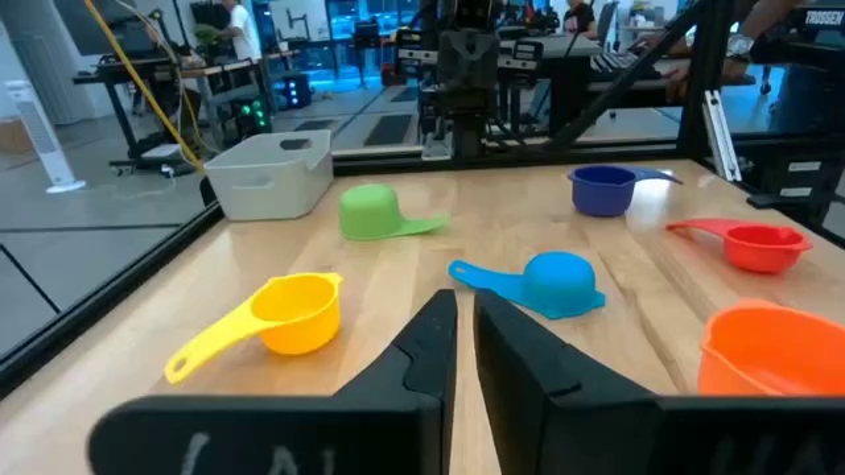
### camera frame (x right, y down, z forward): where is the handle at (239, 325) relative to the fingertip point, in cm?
(-14.9, 4.3, 20.7)

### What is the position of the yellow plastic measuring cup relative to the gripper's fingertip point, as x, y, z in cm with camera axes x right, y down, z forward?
(-10.5, 4.3, 20.7)

